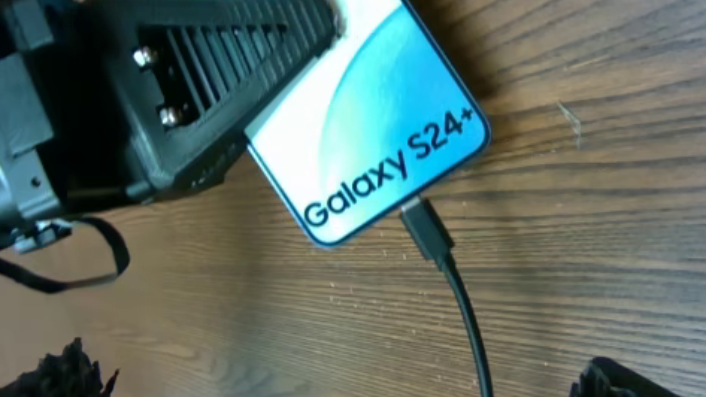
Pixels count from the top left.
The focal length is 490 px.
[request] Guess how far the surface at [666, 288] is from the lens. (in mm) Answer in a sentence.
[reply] The distance from the camera to the surface at [666, 288] is 165 mm.
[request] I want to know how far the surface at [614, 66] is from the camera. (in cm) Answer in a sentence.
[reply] From where the picture was taken, the surface at [614, 66] is about 15.7 cm away.
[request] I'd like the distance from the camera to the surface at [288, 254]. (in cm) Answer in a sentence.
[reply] Measured from the camera, the surface at [288, 254] is 31.5 cm away.
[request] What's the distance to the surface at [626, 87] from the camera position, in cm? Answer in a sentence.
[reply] Looking through the camera, the surface at [626, 87] is about 15.7 cm away.
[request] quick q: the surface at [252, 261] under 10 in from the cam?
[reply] no
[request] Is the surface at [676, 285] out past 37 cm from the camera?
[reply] no
